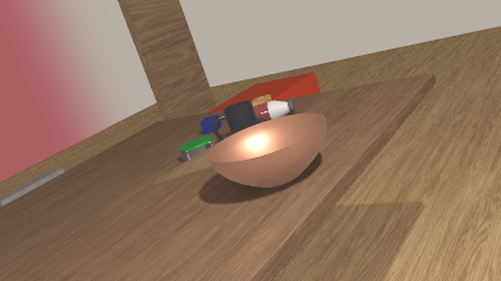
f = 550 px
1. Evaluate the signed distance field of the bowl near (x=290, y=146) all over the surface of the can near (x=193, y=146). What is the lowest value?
about 22.5 cm
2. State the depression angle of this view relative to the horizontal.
about 15°
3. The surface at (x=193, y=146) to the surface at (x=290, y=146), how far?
about 45.3 cm
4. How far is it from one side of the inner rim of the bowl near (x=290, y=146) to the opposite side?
about 21.8 cm
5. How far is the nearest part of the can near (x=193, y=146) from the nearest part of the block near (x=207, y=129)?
about 15.0 cm
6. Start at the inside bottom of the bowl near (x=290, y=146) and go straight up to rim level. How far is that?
about 7.6 cm
